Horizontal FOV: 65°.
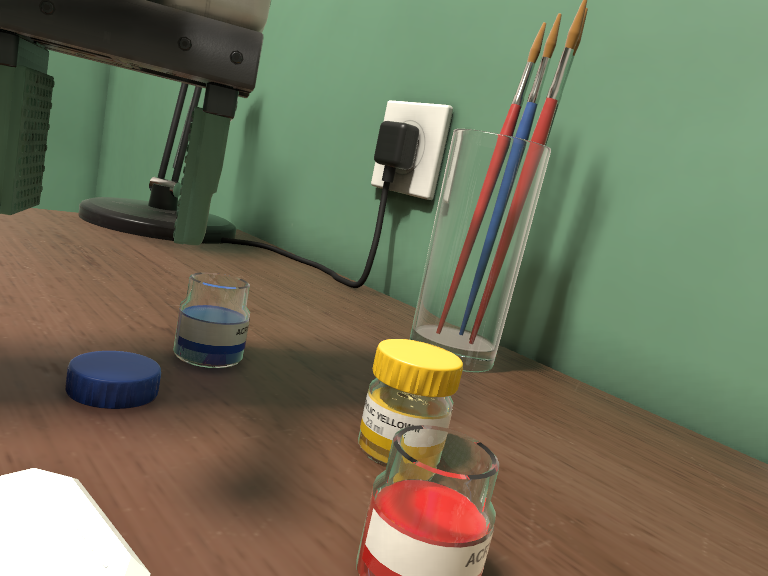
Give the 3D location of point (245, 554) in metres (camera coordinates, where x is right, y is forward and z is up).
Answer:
(-0.040, 0.174, -0.077)

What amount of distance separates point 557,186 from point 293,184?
362 millimetres

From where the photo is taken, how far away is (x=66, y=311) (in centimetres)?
34.6

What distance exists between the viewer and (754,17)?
0.358 m

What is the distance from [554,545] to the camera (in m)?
0.213

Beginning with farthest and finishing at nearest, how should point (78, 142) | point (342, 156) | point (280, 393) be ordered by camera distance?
point (78, 142)
point (342, 156)
point (280, 393)

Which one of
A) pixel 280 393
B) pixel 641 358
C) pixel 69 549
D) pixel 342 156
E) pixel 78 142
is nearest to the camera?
pixel 69 549

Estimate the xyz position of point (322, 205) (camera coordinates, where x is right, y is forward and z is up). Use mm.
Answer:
(-69, 676, 93)

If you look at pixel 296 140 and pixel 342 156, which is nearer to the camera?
pixel 342 156

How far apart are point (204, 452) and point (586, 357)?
0.296 m

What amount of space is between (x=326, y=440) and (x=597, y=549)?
0.112 m

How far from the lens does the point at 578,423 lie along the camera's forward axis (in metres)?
0.341

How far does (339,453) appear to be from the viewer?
246 mm

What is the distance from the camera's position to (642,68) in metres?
0.407

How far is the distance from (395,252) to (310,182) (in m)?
0.170

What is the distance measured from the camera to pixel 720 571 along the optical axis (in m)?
0.219

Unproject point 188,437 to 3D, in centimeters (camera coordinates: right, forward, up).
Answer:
(-7.6, 23.3, -5.8)

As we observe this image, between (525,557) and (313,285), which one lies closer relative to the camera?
(525,557)

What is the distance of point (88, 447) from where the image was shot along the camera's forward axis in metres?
0.212

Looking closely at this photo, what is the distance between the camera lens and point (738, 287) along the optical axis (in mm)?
360

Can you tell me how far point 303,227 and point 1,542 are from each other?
568 millimetres

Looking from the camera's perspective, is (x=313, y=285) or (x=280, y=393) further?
(x=313, y=285)

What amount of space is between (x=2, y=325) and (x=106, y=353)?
81 millimetres
